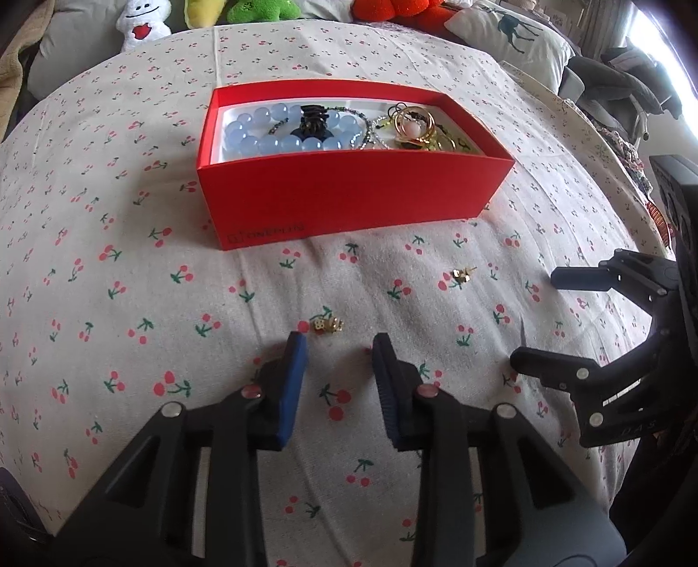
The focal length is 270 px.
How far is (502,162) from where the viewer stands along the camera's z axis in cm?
13.0

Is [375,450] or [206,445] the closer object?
[206,445]

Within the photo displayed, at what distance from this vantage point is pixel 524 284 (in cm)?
15.2

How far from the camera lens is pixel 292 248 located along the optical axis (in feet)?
0.468

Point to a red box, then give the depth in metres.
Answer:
(349, 204), 0.133 metres

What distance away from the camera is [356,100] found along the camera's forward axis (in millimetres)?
159

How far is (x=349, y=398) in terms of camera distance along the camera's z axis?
0.351ft

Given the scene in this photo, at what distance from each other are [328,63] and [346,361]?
0.335 meters

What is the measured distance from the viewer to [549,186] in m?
0.226

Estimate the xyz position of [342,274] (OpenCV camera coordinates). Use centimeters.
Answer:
(0.3, 0.0, 13.9)

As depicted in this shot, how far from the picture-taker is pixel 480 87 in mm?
349

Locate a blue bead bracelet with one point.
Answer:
(279, 135)

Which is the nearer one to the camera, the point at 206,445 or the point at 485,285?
the point at 206,445

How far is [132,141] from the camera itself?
0.161 metres

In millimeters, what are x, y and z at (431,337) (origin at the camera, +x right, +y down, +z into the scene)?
(48, 32, 128)

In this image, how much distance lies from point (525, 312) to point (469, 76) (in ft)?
1.488

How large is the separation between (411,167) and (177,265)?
127 mm

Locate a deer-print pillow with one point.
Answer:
[510,34]

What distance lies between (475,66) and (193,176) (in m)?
0.545

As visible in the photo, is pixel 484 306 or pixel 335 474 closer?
pixel 335 474
